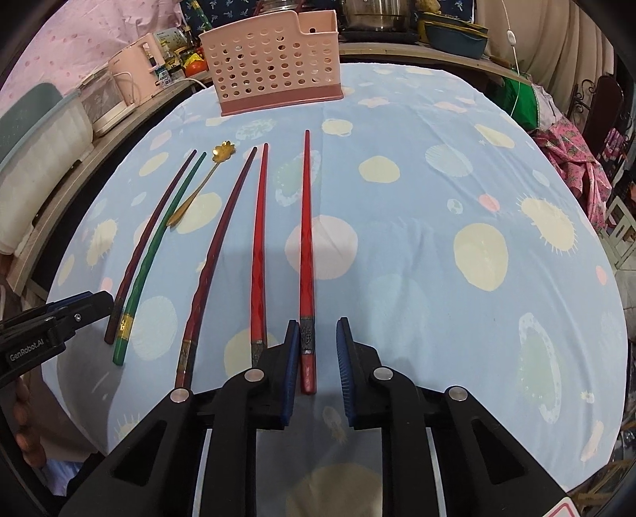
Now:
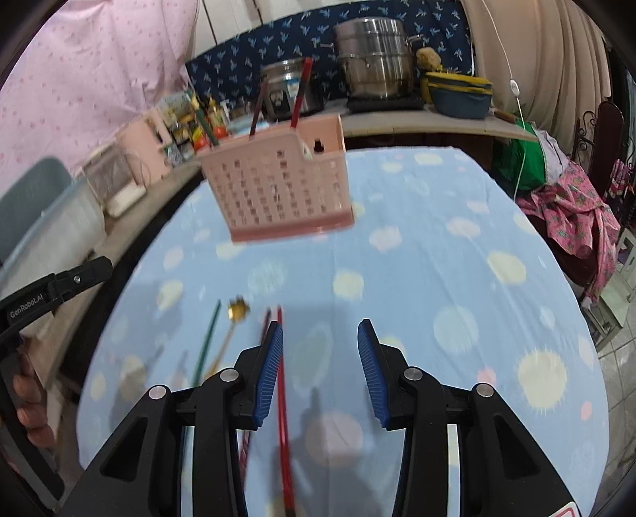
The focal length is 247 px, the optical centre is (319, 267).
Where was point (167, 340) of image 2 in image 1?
[145, 196]
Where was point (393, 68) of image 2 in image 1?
[390, 5]
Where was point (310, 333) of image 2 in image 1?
[297, 157]
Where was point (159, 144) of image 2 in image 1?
[152, 67]
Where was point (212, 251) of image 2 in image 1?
[201, 124]
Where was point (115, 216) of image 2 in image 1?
[103, 133]
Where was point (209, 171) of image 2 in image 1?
[208, 49]
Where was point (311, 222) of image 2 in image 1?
[301, 91]
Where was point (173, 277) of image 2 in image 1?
[158, 152]
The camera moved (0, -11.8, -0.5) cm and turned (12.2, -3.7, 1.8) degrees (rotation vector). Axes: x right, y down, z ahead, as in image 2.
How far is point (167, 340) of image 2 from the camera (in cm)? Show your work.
Same point in image 1: (145, 196)
Lens distortion: too large to triangulate
Estimated depth ≈ 25.6 cm
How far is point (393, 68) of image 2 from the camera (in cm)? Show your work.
Same point in image 1: (390, 5)
Lens distortion: too large to triangulate
Estimated depth ≈ 60.2 cm
